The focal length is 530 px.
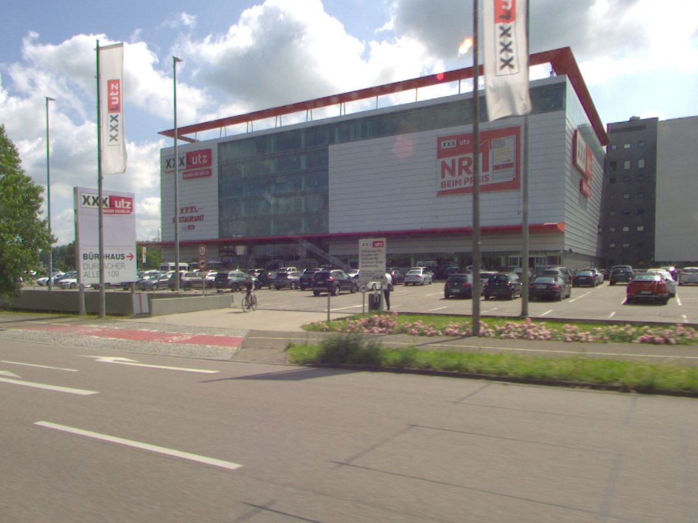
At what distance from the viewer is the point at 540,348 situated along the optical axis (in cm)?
1220

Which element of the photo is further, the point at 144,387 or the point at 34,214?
the point at 34,214

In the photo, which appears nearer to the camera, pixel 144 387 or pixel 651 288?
pixel 144 387

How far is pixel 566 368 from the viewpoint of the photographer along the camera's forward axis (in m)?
8.85

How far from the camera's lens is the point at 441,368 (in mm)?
9536

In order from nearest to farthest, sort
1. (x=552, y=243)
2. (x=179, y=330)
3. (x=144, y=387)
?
(x=144, y=387) → (x=179, y=330) → (x=552, y=243)

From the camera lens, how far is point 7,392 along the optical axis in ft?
25.6

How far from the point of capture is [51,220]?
36.5m

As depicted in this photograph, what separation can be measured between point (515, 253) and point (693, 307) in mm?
47170

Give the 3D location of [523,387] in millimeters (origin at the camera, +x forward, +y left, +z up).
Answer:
(8374, -2734, -1899)

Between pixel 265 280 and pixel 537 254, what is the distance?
4025cm

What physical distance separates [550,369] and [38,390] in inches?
324

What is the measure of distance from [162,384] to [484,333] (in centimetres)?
874

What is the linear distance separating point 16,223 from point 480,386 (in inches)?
1125

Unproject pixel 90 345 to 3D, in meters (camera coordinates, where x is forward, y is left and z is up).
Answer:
(15.06, 7.52, -2.34)

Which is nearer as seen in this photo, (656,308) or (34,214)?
(656,308)

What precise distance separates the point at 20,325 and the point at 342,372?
53.1 ft

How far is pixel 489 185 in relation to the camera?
73585 millimetres

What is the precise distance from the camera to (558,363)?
30.2ft

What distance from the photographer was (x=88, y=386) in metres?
8.50

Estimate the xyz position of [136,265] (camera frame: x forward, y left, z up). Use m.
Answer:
(26.00, 10.55, -0.18)

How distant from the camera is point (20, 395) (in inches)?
303

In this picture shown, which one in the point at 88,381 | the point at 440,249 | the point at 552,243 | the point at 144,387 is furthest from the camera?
the point at 440,249
